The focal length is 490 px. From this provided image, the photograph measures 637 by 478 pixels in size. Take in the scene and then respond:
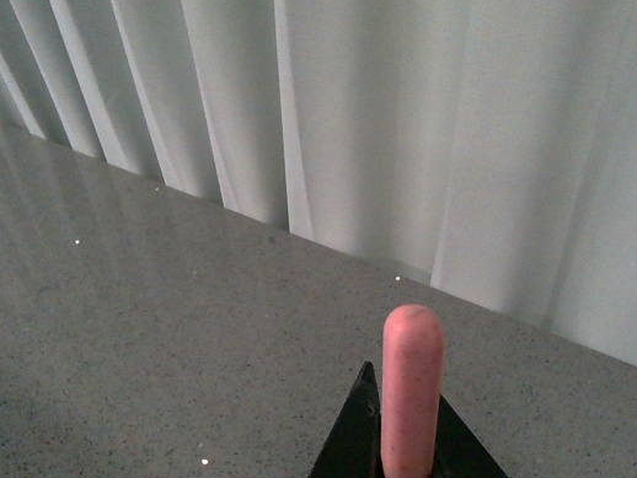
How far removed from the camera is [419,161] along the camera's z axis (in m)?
0.52

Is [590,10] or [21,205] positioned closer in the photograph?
[590,10]

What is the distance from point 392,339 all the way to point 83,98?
87.9cm

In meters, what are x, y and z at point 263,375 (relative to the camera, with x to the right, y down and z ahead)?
(-0.051, 0.127, 0.452)

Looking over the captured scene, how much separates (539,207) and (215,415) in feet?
1.12

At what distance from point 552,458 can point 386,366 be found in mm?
364

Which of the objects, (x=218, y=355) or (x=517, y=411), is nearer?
(x=517, y=411)

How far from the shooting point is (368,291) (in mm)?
542

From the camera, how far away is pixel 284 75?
521 mm

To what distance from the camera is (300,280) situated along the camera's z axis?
569mm

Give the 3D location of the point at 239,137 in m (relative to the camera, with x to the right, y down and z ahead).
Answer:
(-0.098, -0.126, 0.619)

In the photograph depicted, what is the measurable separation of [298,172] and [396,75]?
0.17 meters

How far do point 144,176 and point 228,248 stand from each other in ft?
0.94

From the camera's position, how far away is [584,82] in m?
0.38

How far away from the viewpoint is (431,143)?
492mm

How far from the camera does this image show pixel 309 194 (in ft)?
1.99

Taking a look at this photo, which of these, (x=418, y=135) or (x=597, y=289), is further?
(x=418, y=135)

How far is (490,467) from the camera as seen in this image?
6.7cm

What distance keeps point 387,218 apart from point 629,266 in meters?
0.26

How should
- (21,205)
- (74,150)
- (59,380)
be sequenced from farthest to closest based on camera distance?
(74,150) > (21,205) > (59,380)

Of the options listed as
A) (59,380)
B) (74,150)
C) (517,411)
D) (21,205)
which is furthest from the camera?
(74,150)

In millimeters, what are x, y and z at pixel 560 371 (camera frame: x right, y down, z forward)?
(216, 119, 423)

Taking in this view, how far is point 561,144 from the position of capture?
1.330 ft
